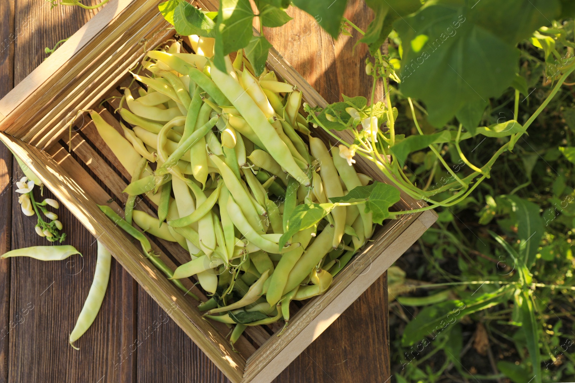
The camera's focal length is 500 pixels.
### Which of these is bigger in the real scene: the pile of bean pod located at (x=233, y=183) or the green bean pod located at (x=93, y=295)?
The pile of bean pod

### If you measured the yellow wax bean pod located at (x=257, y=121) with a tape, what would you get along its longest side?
5.6 inches

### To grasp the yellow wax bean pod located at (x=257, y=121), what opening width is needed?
0.6 inches

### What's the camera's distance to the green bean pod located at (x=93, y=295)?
21.9 inches

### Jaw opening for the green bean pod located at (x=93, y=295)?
0.7 inches

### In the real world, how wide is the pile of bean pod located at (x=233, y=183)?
8.0 inches

